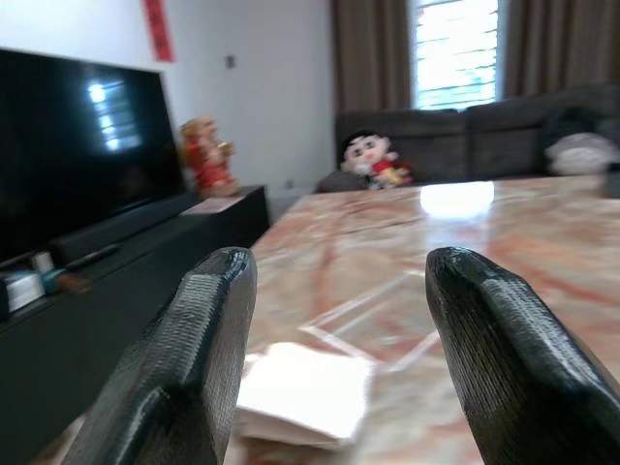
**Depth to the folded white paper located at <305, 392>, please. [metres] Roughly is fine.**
0.30 m.

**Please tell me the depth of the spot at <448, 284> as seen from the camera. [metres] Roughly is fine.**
0.09 m.

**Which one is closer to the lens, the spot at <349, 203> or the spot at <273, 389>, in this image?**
The spot at <273, 389>.

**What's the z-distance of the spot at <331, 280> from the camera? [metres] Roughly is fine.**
0.54 m.

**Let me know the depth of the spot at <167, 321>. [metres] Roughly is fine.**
0.06 m.

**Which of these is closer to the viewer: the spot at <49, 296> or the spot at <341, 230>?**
The spot at <341, 230>.

